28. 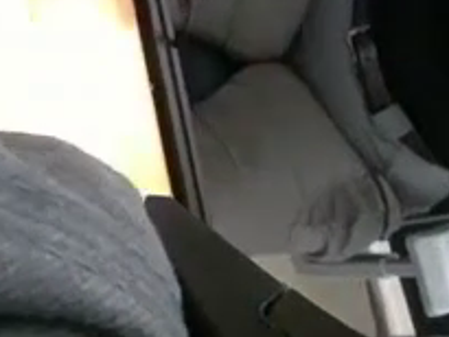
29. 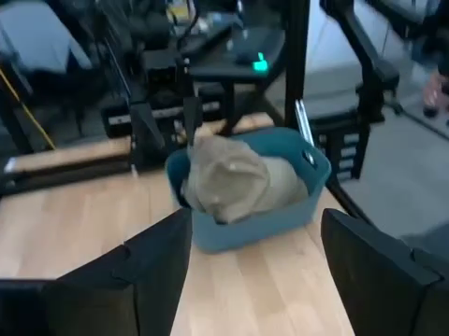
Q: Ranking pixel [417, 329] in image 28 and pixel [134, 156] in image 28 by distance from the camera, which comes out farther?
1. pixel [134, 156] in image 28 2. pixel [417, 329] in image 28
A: 2
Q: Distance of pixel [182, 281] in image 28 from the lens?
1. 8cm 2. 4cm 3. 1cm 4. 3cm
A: 1
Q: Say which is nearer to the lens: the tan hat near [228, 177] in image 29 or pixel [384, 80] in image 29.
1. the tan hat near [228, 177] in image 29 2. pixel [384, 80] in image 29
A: 1
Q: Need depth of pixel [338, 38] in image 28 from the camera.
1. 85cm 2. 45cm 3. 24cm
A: 1
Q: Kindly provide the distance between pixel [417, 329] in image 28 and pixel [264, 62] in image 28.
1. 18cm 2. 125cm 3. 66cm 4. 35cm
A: 2
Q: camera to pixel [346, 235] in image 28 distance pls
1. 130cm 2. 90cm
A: 2
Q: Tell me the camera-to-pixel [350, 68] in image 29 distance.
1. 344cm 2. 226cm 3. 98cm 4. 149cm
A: 1
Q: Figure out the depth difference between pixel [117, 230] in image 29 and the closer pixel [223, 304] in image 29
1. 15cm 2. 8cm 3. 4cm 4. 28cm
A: 1
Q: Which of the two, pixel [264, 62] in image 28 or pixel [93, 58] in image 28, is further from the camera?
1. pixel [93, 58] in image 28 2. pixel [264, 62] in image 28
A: 2
